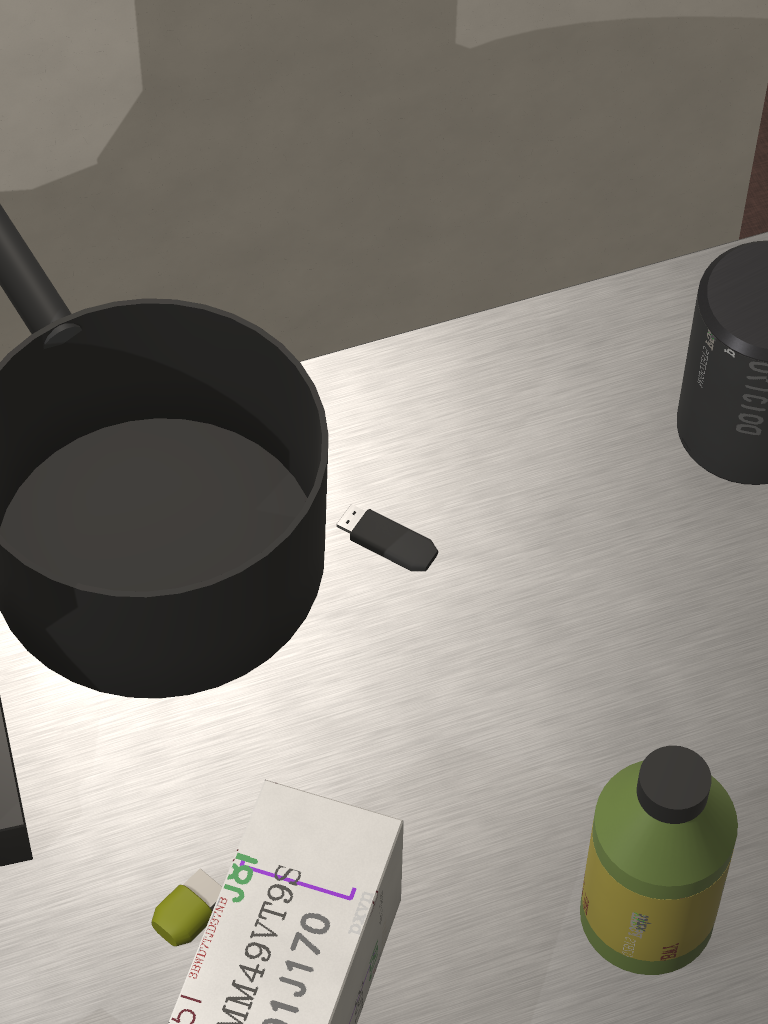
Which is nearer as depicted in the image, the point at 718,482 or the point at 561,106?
the point at 718,482

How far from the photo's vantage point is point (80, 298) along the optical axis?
1.84m

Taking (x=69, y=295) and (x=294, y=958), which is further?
(x=69, y=295)

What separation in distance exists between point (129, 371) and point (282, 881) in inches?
12.19

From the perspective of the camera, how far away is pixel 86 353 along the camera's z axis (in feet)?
4.32

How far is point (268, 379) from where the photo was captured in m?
1.31

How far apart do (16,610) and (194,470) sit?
133 mm

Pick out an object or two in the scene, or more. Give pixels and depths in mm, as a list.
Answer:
- pot [154, 488]: 1348 mm

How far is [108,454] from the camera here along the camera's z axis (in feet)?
4.46

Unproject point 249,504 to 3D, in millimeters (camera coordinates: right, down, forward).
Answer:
(-67, -4, 1343)

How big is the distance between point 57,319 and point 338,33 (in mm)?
493

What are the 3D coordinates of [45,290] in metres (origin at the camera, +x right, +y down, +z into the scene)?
(-0.163, -0.107, 1.299)

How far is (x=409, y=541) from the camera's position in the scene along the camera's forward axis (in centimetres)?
132.8

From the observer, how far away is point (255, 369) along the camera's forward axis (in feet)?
4.31

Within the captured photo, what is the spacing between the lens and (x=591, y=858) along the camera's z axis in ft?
3.83

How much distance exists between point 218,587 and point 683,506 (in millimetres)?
265

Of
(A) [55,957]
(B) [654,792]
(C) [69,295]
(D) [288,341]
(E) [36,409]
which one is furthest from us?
(D) [288,341]

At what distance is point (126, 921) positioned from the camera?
1.22 meters
